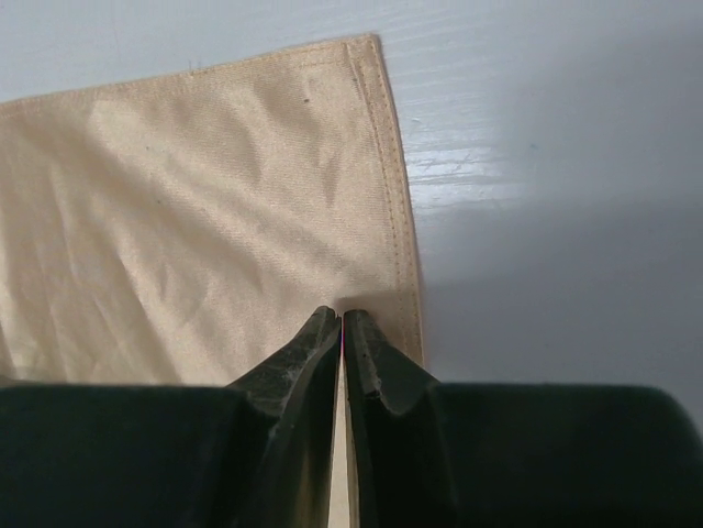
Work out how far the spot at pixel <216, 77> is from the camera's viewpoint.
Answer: 6.2 inches.
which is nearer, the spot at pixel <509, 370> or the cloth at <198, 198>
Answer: The spot at pixel <509, 370>.
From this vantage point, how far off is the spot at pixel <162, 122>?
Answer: 6.7 inches.
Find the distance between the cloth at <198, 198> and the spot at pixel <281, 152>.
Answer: 1.6 inches.
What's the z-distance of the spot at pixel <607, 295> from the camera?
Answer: 4.9 inches.
